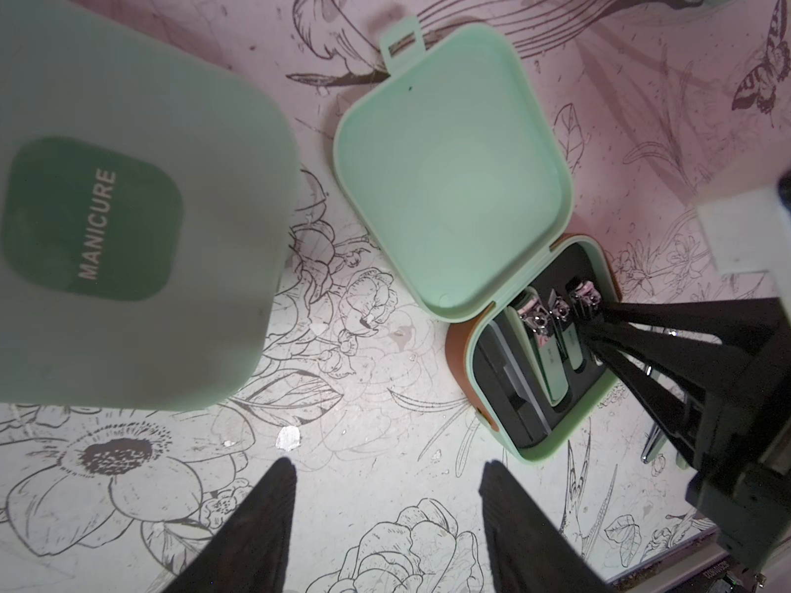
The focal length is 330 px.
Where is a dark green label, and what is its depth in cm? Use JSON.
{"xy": [92, 217], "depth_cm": 9.6}
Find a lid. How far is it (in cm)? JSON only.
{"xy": [455, 180], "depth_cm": 16.8}
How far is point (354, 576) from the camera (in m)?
0.187
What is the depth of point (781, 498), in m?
0.105
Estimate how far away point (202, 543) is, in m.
0.152
